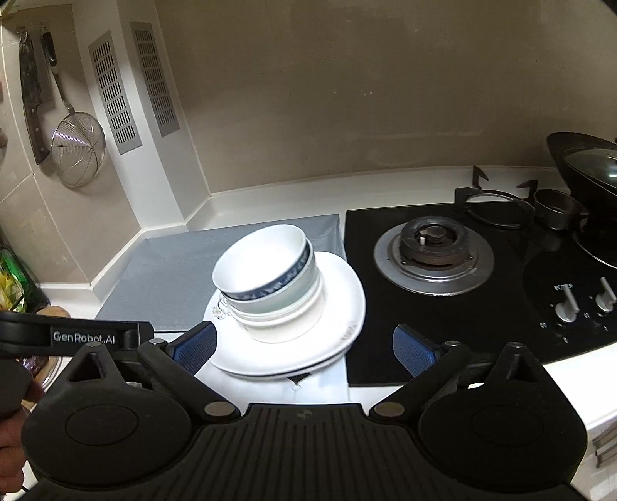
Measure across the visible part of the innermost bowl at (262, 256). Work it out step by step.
Physical size ≈ 12.3 cm
Opposite edges: (214, 284), (303, 232)
Size in the image = √((303 − 214)² + (284 − 232)²) = 103 px
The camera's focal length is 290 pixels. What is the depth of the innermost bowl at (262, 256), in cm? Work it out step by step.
Depth = focal length × physical size ÷ size in the image = 290 × 12.3 ÷ 103 = 34.6 cm
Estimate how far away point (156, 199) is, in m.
0.617
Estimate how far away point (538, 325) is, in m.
0.294
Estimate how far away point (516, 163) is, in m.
0.554
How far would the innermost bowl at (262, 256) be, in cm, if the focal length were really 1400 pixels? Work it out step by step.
Depth = focal length × physical size ÷ size in the image = 1400 × 12.3 ÷ 103 = 167.2 cm
